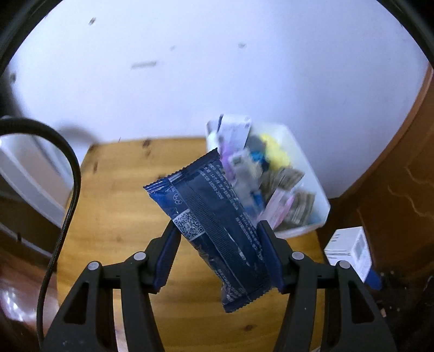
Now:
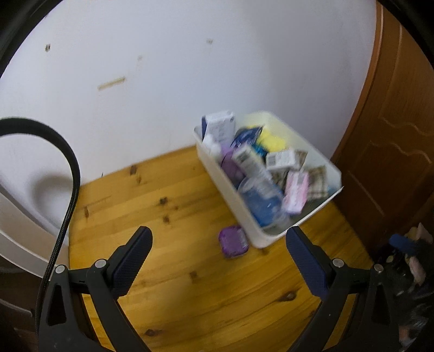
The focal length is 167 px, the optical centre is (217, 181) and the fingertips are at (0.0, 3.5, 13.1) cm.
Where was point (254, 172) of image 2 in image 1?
[244, 177]
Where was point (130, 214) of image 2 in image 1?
[130, 180]
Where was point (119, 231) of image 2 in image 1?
[117, 192]
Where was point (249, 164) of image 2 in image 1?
[241, 168]
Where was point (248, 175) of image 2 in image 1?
[237, 178]
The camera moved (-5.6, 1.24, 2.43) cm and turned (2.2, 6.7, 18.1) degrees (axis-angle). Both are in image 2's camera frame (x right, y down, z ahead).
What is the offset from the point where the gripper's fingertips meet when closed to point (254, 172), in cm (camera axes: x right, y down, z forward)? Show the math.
Match in image 1: (244, 177)
Lens distortion: small
Corrected for the turn = (244, 177) rotated by (-2.2, -6.7, -18.1) degrees = (223, 178)
Disparity in x = 223 − 254 = -31 px
Pixels from centre = 223 − 217 = 6 px
Depth = (focal length × move right − pixels from centre × move ahead) / disparity = (167 × (-5.6) − 6 × 2.43) / (-31) = (-935.2 − 14.58) / (-31) = -949.78 / (-31) = 30.6 cm
Right of the camera ≈ 7.0 cm
Down from the camera ≈ -1.7 cm
Offset = (right, down, depth) − fingertips = (7.0, -1.7, 30.6) − (0.0, 3.5, 13.1) = (7.0, -5.2, 17.5) cm
If I closed now, would that point be between the fingertips? no
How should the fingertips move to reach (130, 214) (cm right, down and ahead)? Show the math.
Match in image 1: (130, 180)
Lens distortion: noticeable, but triangulation still works here
Corrected for the turn = (130, 180) rotated by (-2.2, -6.7, -18.1) degrees = (109, 219)
Disparity in x = 109 − 130 = -21 px
Pixels from centre = 109 − 217 = -108 px
Depth = (focal length × move right − pixels from centre × move ahead) / disparity = (167 × (-5.6) − (-108) × 2.43) / (-21) = (-935.2 − (-262.44)) / (-21) = -672.76 / (-21) = 32.0 cm
Right of the camera ≈ -18.8 cm
Down from the camera ≈ 7.1 cm
Offset = (right, down, depth) − fingertips = (-18.8, 7.1, 32.0) − (0.0, 3.5, 13.1) = (-18.8, 3.6, 18.9) cm
If I closed now, would that point be between the fingertips? no
